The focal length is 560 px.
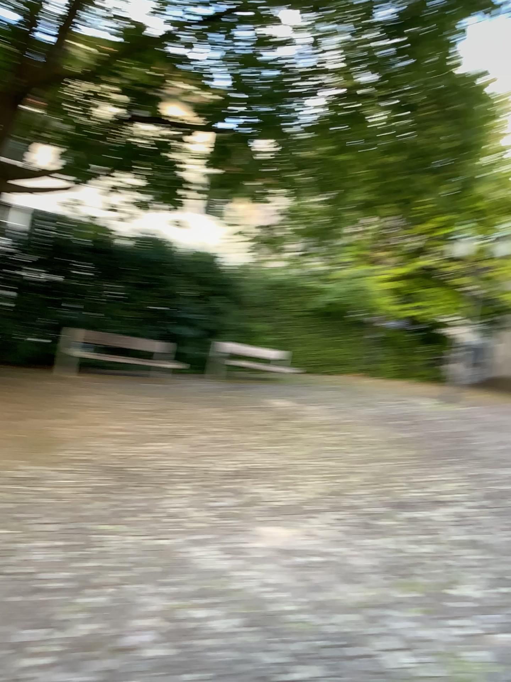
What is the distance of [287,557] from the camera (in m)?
3.17

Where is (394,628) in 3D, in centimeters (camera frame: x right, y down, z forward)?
(62, 132, 253)

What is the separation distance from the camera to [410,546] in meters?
3.57

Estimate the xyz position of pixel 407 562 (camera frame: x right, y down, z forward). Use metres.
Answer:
(0.90, 1.34, 3.31)

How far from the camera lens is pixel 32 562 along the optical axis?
2727 mm

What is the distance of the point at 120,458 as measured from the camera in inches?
184

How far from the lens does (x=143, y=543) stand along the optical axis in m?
3.09

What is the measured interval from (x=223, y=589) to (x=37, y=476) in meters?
1.94

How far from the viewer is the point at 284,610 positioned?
8.44 ft

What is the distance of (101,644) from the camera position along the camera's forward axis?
6.98 feet

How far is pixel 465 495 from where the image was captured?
4.78 m

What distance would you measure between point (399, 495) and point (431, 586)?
5.10 feet

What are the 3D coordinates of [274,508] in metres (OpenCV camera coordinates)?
(0.14, 1.22, 3.94)

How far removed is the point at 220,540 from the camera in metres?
3.26
